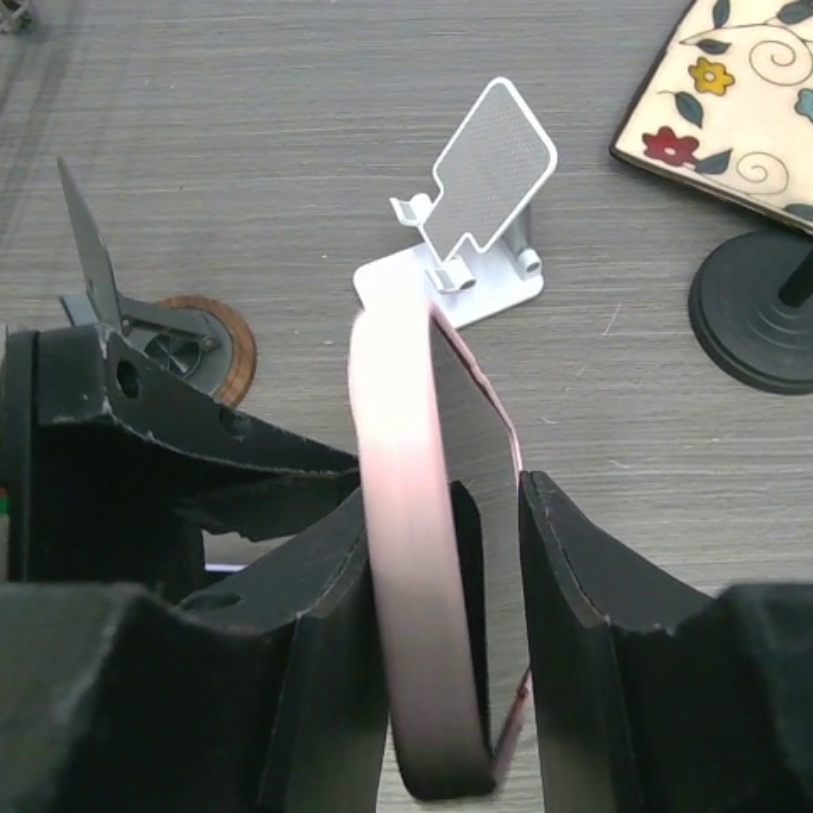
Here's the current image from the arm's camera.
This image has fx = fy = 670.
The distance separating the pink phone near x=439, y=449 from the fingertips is 0.060m.
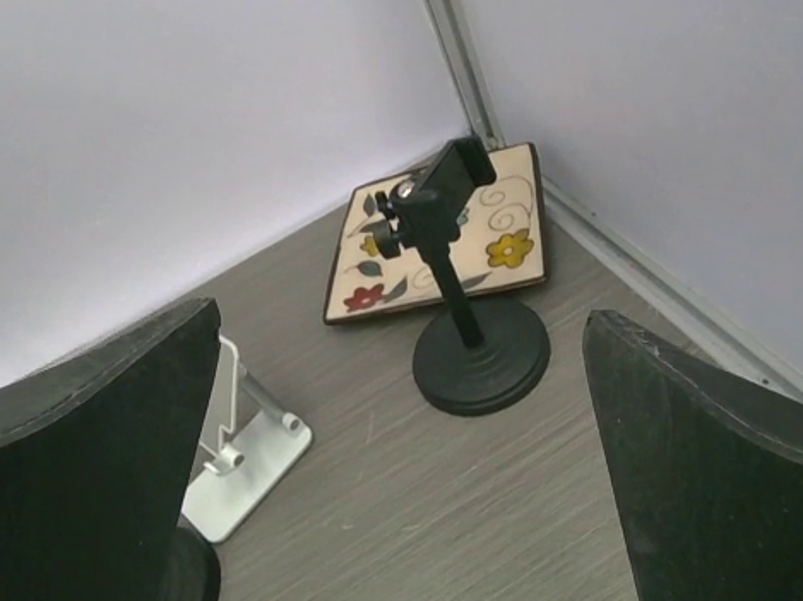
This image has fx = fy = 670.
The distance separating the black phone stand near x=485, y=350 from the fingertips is 0.380m.
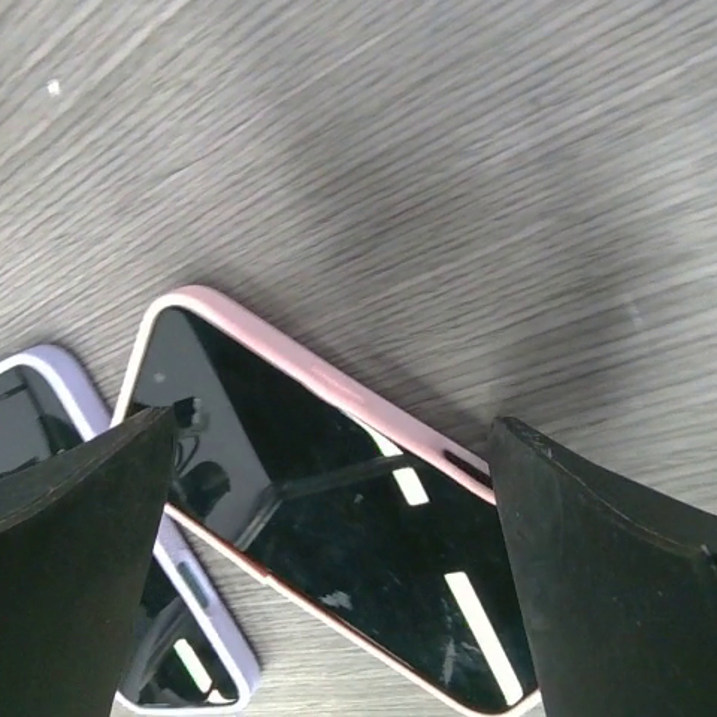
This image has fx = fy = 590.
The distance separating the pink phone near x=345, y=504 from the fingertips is 0.026m.
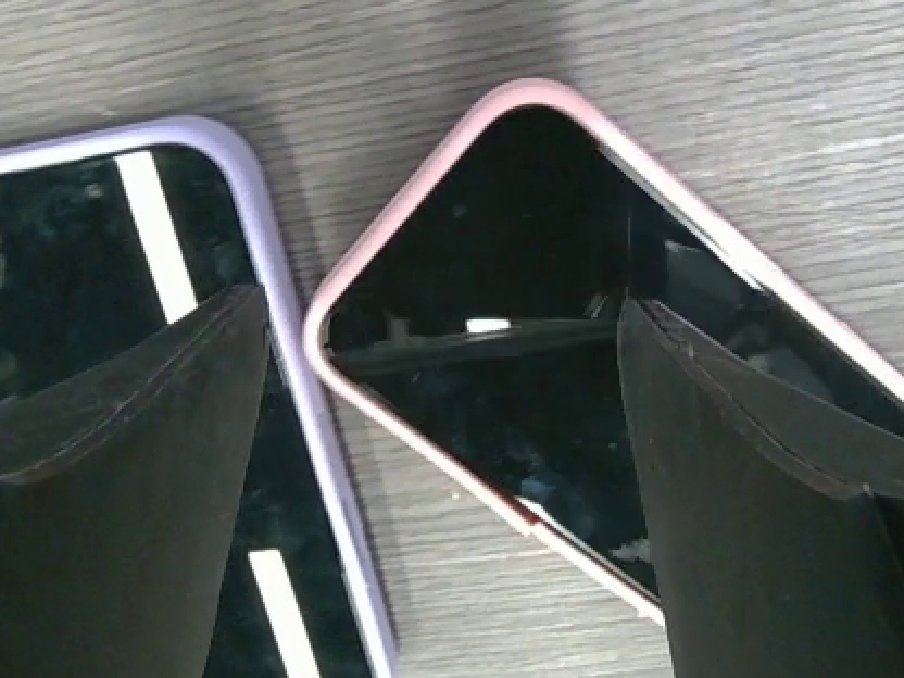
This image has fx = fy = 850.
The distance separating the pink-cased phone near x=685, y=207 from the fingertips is 0.050m.
